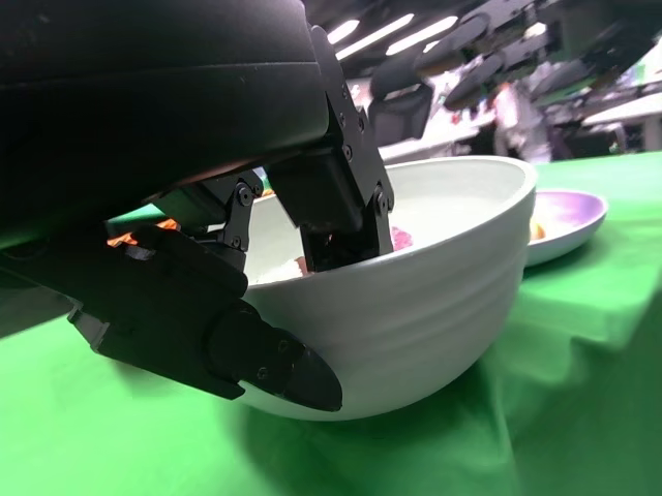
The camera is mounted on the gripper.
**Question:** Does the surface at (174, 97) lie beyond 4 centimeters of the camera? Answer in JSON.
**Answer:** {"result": true}

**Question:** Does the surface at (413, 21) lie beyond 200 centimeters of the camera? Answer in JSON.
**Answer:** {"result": true}

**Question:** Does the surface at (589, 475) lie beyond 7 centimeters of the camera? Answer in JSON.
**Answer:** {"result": true}

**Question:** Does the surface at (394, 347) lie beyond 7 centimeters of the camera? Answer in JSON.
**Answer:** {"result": true}

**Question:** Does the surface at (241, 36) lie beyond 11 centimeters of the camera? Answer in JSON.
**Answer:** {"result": false}

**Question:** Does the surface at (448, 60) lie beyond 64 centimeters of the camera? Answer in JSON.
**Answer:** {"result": false}

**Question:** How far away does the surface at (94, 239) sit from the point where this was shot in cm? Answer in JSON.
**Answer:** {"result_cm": 8.6}

